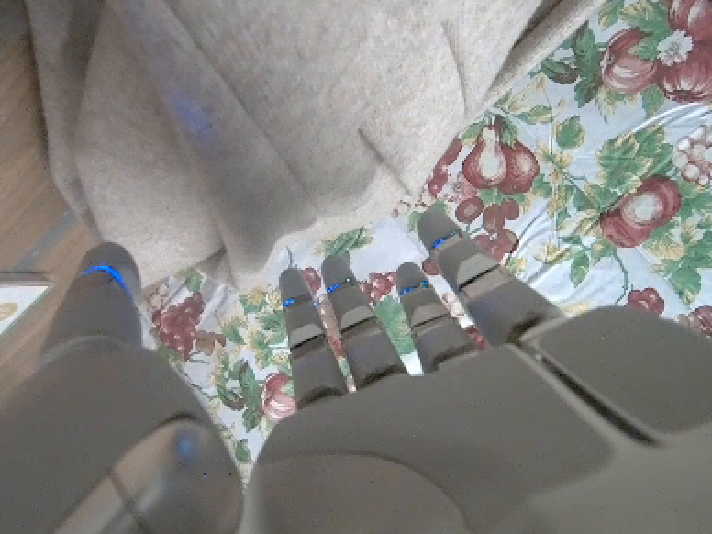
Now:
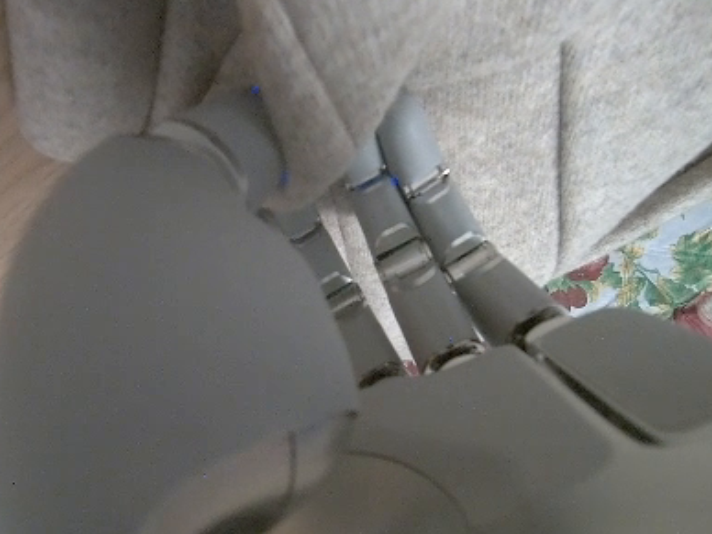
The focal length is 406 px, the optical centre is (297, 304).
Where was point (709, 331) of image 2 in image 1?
[632, 231]
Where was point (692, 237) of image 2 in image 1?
[616, 142]
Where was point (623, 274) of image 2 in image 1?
[552, 183]
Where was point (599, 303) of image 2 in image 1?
[531, 214]
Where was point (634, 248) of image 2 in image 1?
[562, 157]
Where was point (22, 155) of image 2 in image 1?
out of view
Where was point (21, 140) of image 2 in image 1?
out of view
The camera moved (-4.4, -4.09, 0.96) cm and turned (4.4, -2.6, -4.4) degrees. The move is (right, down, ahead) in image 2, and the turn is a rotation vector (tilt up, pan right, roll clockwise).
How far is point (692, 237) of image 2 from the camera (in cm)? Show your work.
Match in image 1: (616, 142)
Lens distortion: small, but non-square pixels can throw off triangulation
Depth ≈ 47.7 cm
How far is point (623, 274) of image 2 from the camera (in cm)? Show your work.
Match in image 1: (552, 183)
Lens distortion: small, but non-square pixels can throw off triangulation
Depth ≈ 49.3 cm
